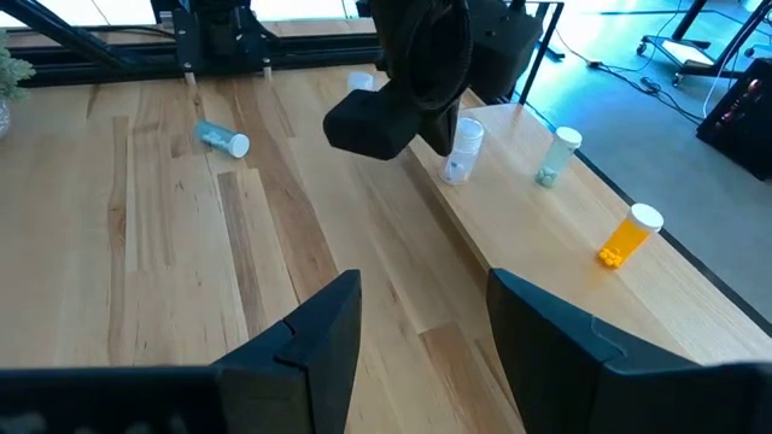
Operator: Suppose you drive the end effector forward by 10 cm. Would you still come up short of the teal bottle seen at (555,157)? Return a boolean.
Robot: True
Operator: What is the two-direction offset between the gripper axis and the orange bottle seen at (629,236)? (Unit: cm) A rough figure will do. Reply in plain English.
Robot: The sideways and vertical offset from the gripper's axis to the orange bottle seen at (629,236) is 19 cm to the right and 8 cm down.
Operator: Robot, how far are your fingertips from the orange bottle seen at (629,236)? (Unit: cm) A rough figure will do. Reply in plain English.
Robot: The gap between the jaw tips and the orange bottle seen at (629,236) is about 29 cm.
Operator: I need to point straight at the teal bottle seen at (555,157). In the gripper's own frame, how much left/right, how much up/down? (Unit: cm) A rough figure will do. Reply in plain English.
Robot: To line the gripper up with the teal bottle seen at (555,157) in its own frame, it should move 16 cm to the right and 3 cm down.
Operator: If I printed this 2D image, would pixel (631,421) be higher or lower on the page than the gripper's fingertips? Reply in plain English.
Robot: In the 2D image, pixel (631,421) appears lower than the gripper's fingertips.
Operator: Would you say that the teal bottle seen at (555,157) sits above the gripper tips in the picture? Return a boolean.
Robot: True.
